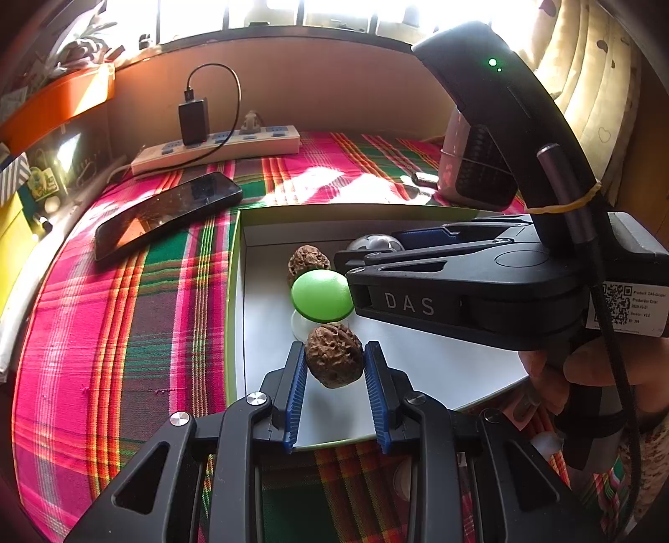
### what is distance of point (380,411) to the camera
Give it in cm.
7.5

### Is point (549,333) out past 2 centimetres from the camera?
yes

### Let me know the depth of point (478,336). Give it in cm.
6.3

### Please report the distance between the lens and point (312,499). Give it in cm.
8.9

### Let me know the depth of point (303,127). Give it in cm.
44.0

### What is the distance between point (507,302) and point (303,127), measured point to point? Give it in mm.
508

